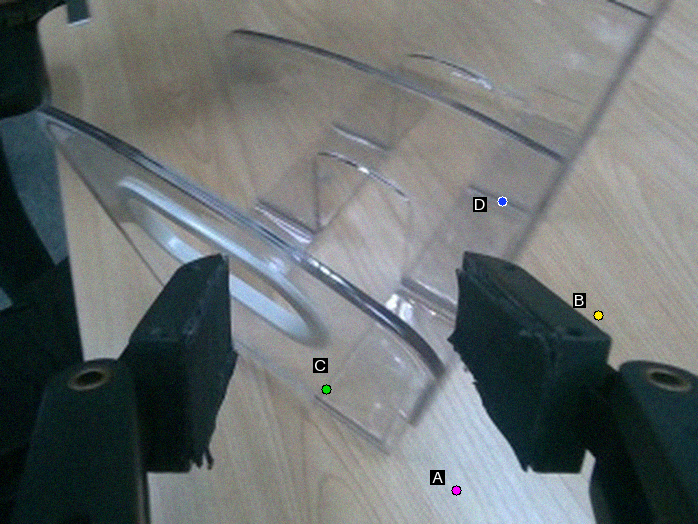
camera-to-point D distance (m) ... 0.290
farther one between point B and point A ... point B
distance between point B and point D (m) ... 0.081
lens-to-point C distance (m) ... 0.233
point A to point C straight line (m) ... 0.072
